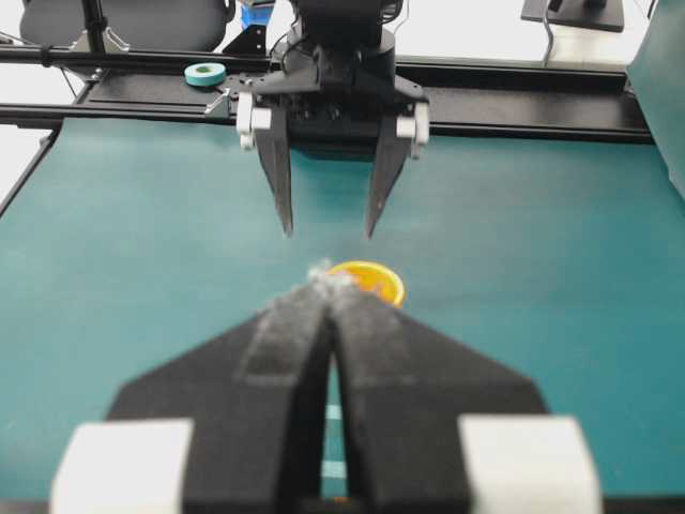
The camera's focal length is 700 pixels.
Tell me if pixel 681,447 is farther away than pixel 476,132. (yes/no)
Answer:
no
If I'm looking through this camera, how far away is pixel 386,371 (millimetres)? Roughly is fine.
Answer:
75
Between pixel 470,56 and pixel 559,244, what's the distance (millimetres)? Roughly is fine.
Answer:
429
